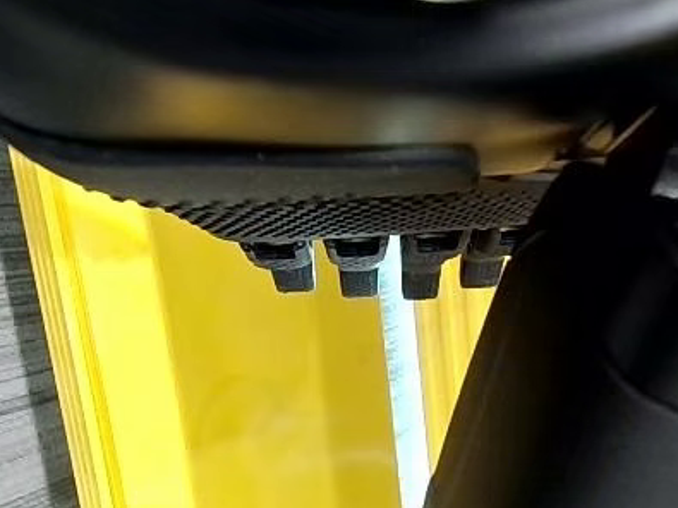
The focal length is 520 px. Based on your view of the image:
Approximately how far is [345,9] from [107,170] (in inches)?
1.50

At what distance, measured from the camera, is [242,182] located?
7.0cm

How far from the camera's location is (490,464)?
0.061m

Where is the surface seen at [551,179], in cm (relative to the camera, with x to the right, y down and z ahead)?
(2.7, -0.9, 6.4)

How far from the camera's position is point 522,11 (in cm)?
4.3

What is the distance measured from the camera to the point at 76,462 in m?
0.502

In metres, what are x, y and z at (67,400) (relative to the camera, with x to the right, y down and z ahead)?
(-0.250, 0.137, 0.492)

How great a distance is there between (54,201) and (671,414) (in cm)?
50.2

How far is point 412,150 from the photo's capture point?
6.1 cm

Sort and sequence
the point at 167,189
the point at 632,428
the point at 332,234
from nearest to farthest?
the point at 632,428 < the point at 167,189 < the point at 332,234

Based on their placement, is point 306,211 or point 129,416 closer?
point 306,211

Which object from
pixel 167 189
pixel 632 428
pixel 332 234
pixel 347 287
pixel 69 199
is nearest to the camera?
pixel 632 428

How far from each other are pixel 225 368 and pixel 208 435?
0.074 metres

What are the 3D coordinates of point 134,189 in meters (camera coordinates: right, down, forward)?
(-0.028, -0.009, 0.074)

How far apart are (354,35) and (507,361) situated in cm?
4.0

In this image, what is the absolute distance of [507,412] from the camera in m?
0.059

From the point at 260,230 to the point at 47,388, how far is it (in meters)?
0.663

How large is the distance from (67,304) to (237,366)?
0.657ft

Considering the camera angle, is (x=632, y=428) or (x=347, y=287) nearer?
(x=632, y=428)

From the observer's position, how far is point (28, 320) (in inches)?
24.84

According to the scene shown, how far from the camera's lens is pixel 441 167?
6.2cm

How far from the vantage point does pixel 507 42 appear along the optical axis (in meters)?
0.044
